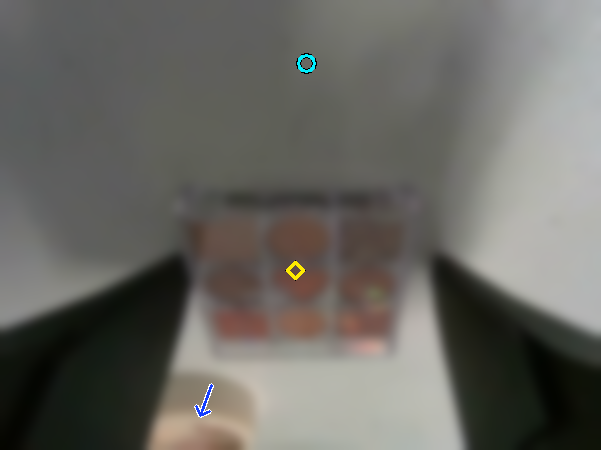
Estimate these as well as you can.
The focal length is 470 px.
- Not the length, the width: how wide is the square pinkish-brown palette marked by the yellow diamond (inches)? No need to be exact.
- 3 in
